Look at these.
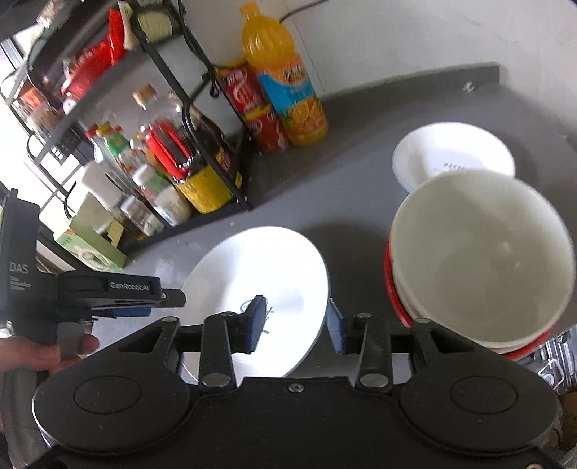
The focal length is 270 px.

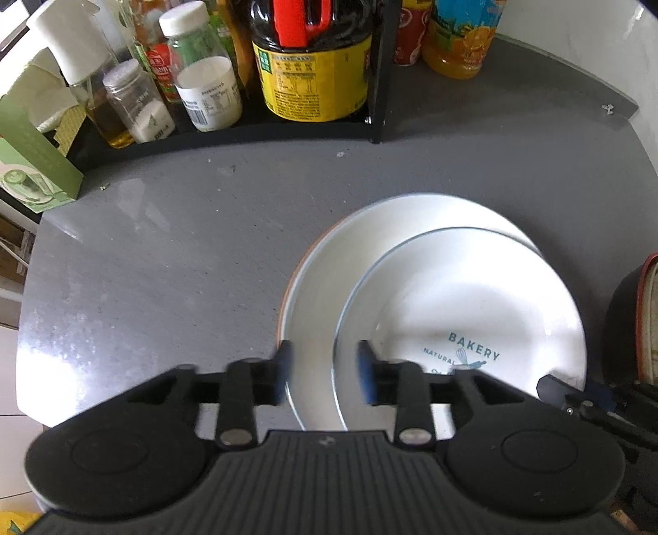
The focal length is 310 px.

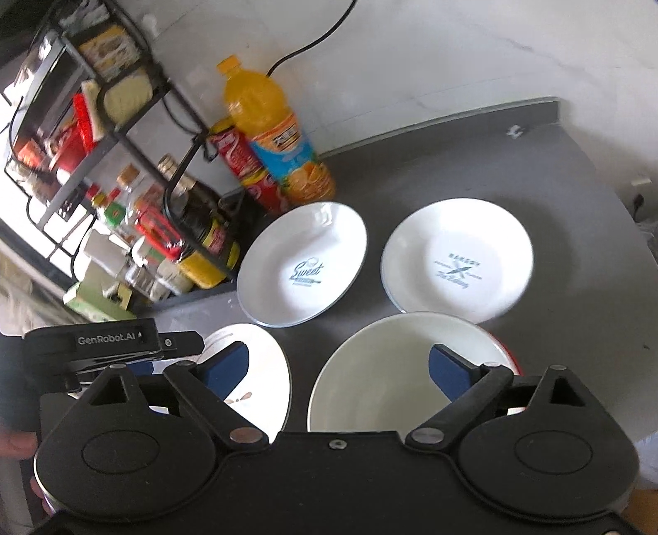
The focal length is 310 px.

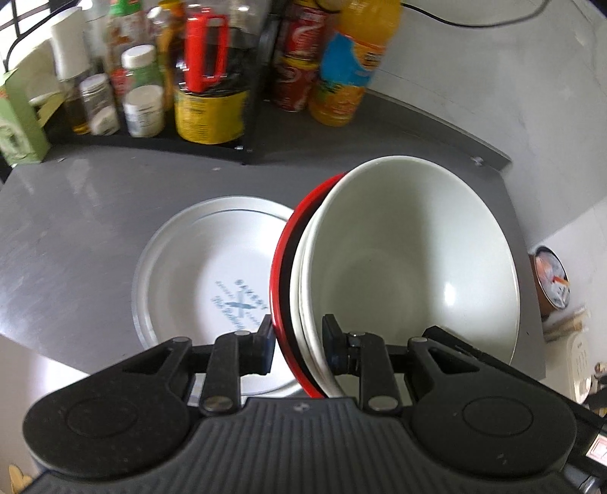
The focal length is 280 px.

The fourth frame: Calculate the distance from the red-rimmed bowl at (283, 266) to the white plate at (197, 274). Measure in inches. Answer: 6.7
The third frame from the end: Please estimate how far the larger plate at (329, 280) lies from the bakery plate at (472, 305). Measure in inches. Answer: 3.7
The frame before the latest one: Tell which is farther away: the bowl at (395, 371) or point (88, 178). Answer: point (88, 178)
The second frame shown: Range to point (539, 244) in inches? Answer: 9.2
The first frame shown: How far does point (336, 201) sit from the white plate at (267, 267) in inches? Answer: 5.2
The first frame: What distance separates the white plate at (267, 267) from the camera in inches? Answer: 13.2
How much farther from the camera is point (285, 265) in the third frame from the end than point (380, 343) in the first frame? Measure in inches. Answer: 6.1
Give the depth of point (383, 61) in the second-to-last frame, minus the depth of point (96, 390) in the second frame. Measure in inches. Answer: 6.6
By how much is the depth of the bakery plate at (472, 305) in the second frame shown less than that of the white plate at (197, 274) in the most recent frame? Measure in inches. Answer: 3.4
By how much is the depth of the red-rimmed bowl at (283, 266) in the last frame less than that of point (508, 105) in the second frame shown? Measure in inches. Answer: 6.5
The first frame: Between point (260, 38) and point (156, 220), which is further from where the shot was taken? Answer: point (156, 220)
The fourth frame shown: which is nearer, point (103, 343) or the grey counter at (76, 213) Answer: point (103, 343)
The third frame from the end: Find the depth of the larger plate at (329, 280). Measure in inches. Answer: 6.7
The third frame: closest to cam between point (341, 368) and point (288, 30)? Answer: point (341, 368)
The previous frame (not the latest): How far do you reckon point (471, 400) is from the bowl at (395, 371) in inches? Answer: 7.0
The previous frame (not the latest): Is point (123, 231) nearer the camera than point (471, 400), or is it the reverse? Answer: point (471, 400)
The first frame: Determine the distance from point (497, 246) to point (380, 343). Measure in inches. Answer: 8.1
